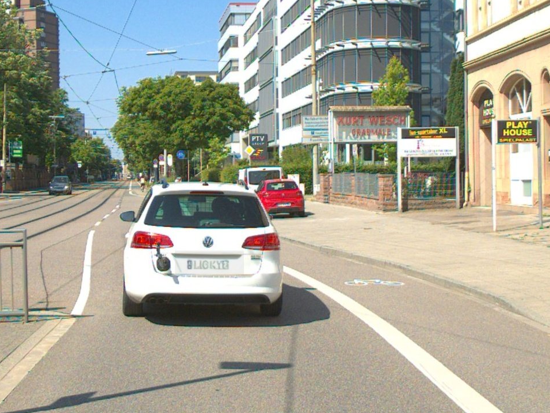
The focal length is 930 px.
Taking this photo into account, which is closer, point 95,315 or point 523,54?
point 95,315

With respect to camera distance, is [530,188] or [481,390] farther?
[530,188]

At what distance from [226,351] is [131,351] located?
0.84 m

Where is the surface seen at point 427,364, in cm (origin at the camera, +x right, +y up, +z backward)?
(124, -122, -767)

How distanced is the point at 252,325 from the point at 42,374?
2.94m

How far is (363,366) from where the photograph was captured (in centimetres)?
764

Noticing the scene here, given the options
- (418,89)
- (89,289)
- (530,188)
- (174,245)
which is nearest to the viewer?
(174,245)

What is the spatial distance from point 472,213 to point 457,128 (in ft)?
21.2

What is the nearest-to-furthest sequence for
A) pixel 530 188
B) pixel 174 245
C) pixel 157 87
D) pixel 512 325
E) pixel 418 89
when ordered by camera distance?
pixel 174 245
pixel 512 325
pixel 530 188
pixel 418 89
pixel 157 87

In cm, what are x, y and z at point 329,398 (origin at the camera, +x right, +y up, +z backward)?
(38, -128, -655)

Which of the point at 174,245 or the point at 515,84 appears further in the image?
the point at 515,84

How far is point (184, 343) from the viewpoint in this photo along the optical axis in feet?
28.2

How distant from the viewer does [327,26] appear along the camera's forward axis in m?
71.9

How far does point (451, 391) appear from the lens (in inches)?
267

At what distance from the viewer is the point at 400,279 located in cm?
1436

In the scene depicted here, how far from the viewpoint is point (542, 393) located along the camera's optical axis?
22.0 ft

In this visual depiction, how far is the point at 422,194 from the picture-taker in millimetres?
35057

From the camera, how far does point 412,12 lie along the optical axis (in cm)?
6987

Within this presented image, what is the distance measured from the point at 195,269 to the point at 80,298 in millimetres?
3089

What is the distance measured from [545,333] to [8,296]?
21.8 ft

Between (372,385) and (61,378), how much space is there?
233cm

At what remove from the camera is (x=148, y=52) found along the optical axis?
5134 centimetres

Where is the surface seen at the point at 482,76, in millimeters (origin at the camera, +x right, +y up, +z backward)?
(7075, 4221, -31868)
